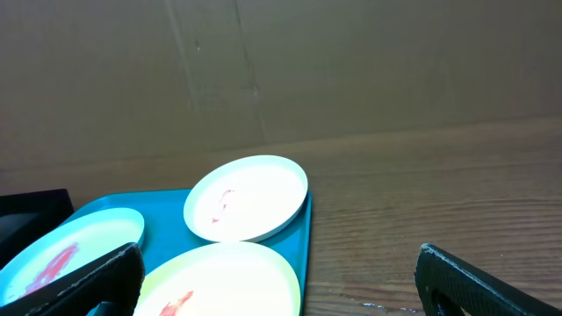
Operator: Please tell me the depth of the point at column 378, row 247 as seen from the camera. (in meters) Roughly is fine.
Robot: 0.33 m
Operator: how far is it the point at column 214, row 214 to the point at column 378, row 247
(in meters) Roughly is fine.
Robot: 0.23 m
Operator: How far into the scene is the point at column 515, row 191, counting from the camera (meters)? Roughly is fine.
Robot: 0.36 m
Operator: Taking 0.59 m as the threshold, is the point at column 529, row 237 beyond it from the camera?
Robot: no
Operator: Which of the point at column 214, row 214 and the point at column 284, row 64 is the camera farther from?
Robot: the point at column 284, row 64
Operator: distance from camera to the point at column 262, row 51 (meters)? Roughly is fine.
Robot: 0.56 m
